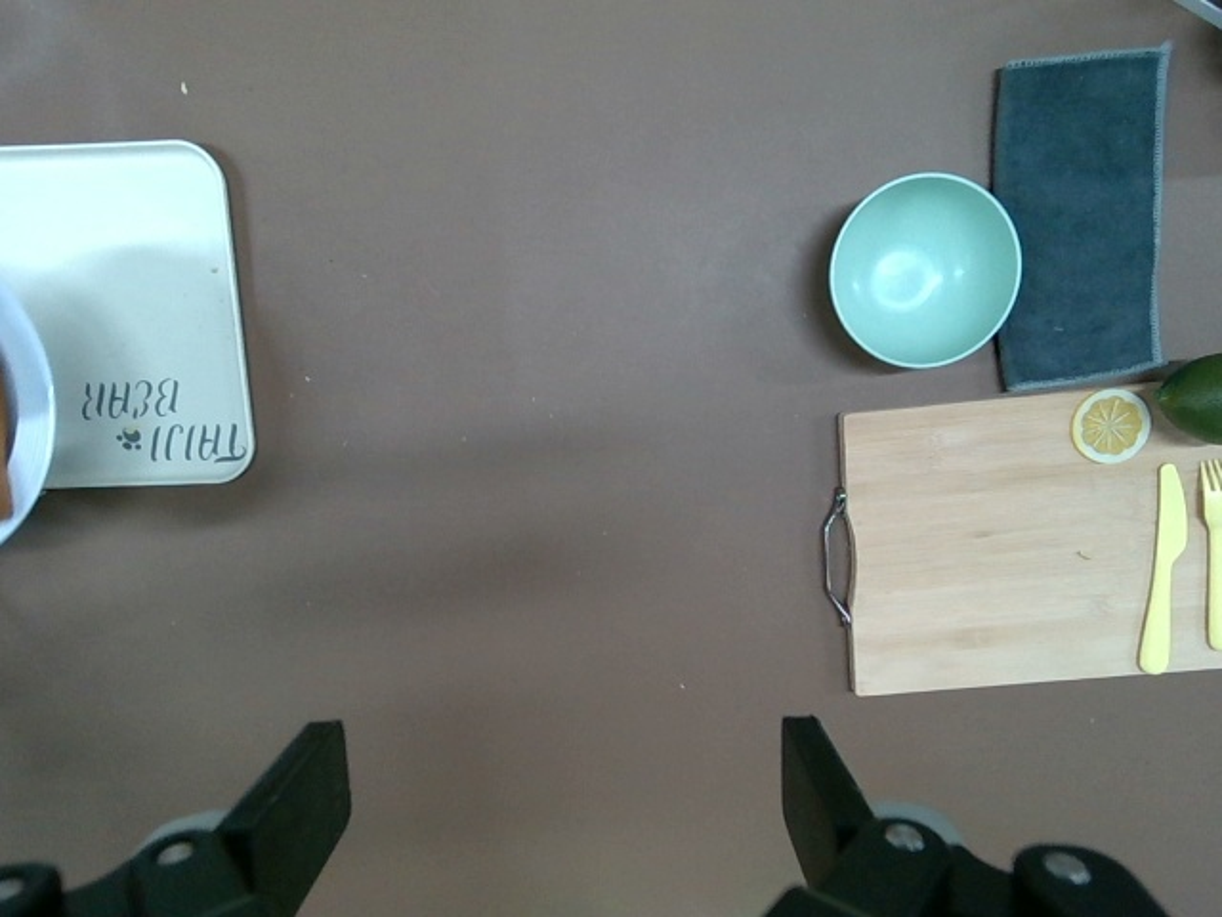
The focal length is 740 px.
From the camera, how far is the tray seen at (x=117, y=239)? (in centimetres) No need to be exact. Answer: The tray seen at (x=117, y=239) sits about 58 centimetres away.
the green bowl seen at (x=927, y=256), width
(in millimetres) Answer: It measures about 128 millimetres.
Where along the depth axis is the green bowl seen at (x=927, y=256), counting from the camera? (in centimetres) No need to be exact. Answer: Roughly 55 centimetres.
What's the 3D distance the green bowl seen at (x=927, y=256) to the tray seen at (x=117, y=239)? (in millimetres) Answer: Somewhere around 625 millimetres.
